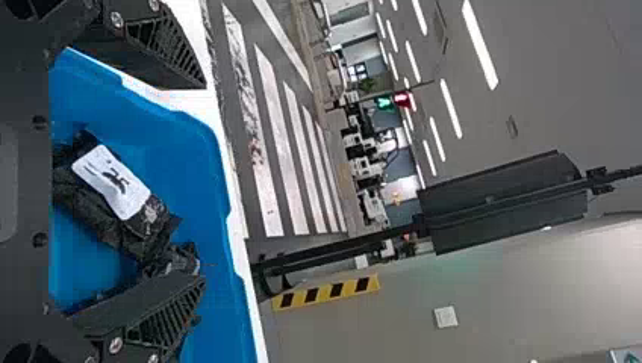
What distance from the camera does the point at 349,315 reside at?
229.3 cm

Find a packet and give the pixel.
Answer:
[118,180]

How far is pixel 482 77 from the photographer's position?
4.602m

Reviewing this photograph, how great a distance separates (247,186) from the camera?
254.1 cm

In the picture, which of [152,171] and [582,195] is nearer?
[152,171]

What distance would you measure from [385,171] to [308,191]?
3.896 meters

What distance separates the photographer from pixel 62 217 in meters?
0.289

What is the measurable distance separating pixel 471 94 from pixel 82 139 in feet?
18.519

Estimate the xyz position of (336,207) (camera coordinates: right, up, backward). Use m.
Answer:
(0.205, -0.535, -6.303)

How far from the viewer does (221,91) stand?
2520 mm

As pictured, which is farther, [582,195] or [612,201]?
[612,201]

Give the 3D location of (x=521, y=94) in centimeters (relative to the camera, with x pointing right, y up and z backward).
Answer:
(219.2, 96.1, -366.2)

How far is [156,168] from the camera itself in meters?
0.418

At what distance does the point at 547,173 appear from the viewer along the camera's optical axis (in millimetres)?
1532

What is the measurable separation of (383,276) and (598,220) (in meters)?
1.721

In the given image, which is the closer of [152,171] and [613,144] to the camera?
[152,171]

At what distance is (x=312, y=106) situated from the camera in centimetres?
650.2

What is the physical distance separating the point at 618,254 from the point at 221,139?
2.460 meters
